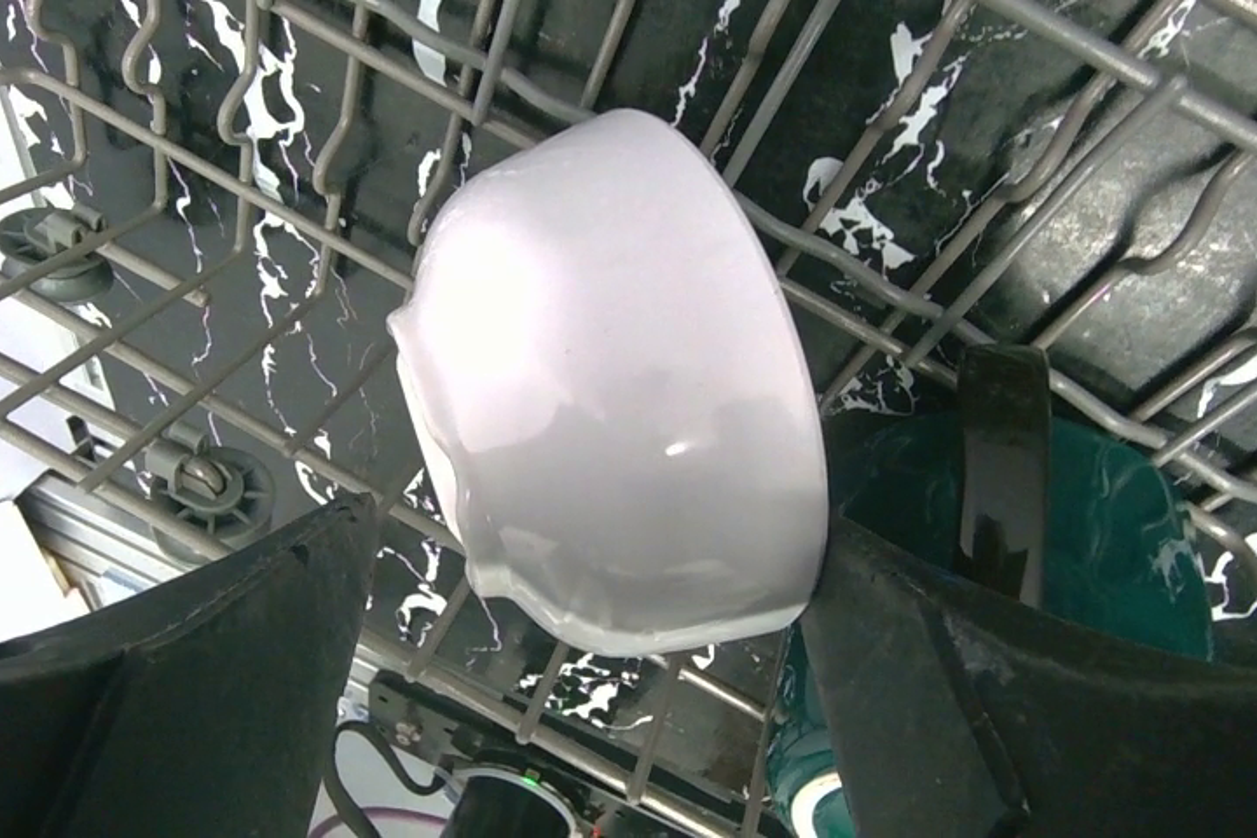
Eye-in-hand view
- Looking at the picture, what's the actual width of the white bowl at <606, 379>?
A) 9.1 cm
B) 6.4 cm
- B) 6.4 cm
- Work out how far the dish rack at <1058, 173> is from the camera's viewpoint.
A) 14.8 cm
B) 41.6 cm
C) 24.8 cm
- A) 14.8 cm
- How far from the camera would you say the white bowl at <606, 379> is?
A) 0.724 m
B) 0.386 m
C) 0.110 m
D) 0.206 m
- C) 0.110 m
